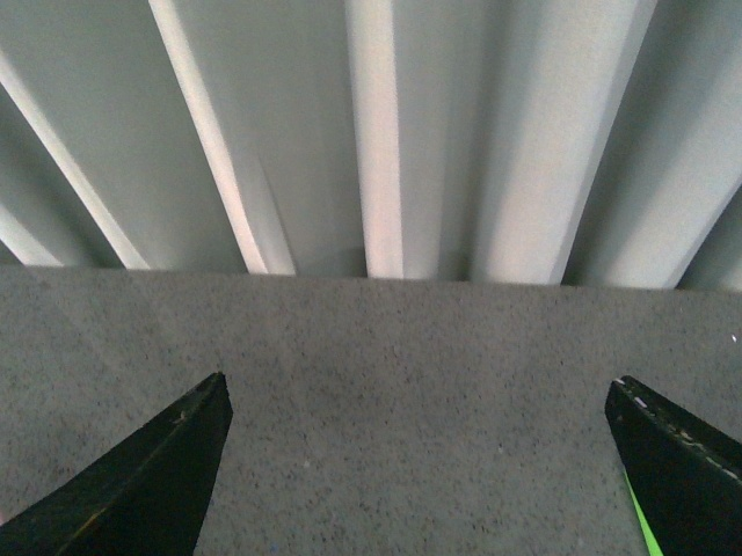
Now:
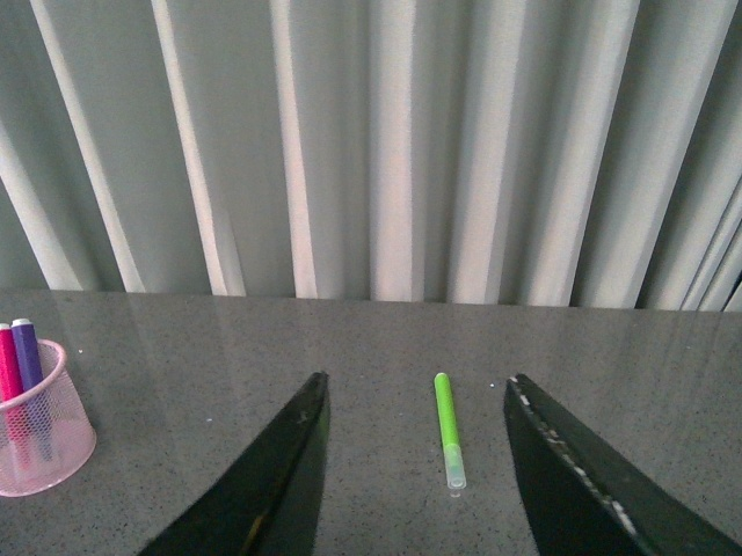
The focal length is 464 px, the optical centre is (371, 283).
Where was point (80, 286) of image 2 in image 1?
[59, 262]
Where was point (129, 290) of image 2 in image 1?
[128, 266]
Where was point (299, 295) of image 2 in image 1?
[375, 275]
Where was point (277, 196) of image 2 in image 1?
[341, 130]
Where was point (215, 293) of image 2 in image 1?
[251, 272]
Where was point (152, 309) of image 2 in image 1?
[163, 306]
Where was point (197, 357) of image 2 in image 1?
[239, 409]
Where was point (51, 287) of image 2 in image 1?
[24, 263]
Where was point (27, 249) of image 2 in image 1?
out of view
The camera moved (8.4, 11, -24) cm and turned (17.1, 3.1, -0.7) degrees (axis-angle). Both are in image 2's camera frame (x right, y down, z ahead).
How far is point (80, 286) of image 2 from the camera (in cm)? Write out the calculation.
Match in image 1: (59, 262)
Lens distortion: small
Without the rotation = (59, 262) rotated by (-17.1, -3.1, 0.7) degrees = (10, 401)
Disparity in y = 401 − 286 = 115 px
Pixels from centre = 401 − 283 = 118 px
Depth = (focal length × move down − pixels from centre × move ahead) ÷ disparity = (464 × 11 − 118 × (-24)) ÷ 115 = (5104 − (-2832)) ÷ 115 = 7936 ÷ 115 = 69.0 cm
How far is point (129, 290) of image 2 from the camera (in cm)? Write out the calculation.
Match in image 1: (128, 266)
Lens distortion: small
Without the rotation = (128, 266) rotated by (-17.1, -3.1, 0.7) degrees = (85, 406)
Disparity in y = 406 − 290 = 116 px
Pixels from centre = 406 − 283 = 123 px
Depth = (focal length × move down − pixels from centre × move ahead) ÷ disparity = (464 × 11 − 123 × (-24)) ÷ 116 = (5104 − (-2952)) ÷ 116 = 8056 ÷ 116 = 69.4 cm
